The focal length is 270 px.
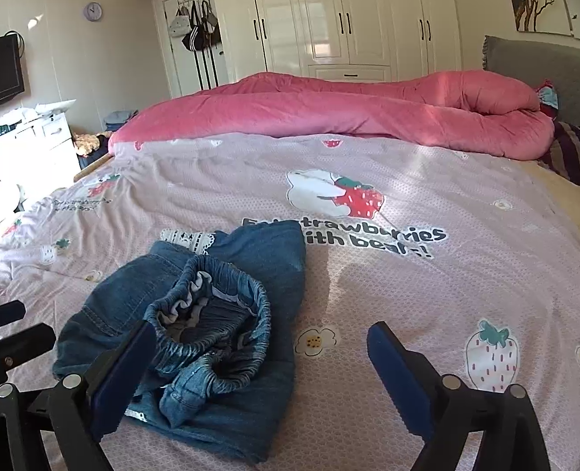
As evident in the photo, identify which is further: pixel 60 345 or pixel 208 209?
pixel 208 209

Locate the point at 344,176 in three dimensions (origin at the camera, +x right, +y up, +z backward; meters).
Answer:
(0.090, 0.098, -0.438)

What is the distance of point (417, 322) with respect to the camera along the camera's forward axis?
0.673 feet

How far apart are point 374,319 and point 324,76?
8.670 feet

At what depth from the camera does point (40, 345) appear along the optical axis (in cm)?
9.9

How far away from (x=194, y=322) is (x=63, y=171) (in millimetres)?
1748

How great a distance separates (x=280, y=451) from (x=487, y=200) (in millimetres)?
431

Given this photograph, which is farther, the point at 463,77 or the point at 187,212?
the point at 463,77

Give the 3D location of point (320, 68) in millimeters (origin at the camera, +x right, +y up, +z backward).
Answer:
(333, 1598, -2252)

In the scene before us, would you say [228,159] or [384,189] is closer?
[384,189]

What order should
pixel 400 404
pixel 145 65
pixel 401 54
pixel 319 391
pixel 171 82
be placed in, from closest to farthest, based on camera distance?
pixel 400 404 < pixel 319 391 < pixel 401 54 < pixel 145 65 < pixel 171 82

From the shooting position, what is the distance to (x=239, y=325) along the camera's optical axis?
0.19 metres

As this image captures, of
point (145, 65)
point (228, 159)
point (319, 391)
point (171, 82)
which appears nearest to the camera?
point (319, 391)

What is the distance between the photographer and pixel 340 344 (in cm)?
19.7

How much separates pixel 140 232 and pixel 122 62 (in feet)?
9.24

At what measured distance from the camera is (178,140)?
2.250 feet

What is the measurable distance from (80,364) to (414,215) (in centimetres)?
38.8

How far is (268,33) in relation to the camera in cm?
206.8

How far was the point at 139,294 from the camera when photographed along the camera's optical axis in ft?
0.64

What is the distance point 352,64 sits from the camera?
86.14 inches

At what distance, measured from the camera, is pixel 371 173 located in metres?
0.44

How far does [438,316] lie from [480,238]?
0.489 ft

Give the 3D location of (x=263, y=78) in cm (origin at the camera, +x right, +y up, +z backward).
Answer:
(-12.9, 87.8, -134.3)
